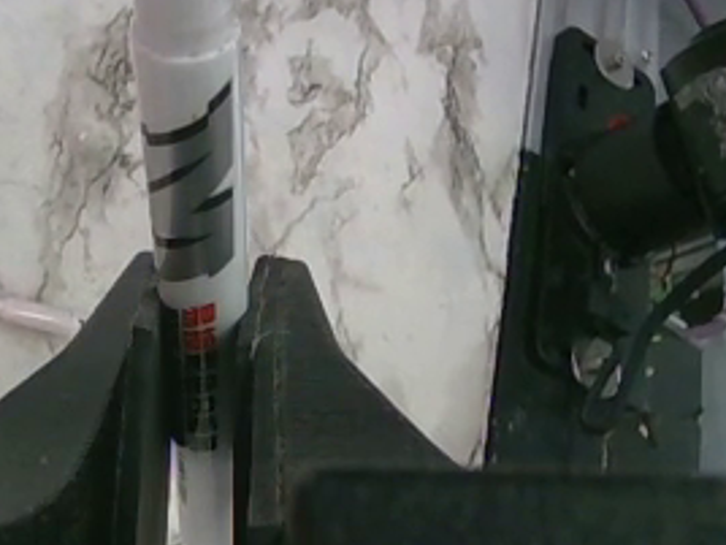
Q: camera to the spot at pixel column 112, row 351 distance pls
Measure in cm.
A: 10.5cm
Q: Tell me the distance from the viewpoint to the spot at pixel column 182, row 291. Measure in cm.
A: 11.1cm
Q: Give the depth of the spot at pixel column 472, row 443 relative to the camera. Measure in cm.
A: 45.3cm
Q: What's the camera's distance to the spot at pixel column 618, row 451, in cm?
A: 50.0cm
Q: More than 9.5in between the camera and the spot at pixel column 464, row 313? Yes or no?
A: yes
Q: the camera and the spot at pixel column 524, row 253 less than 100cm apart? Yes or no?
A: yes
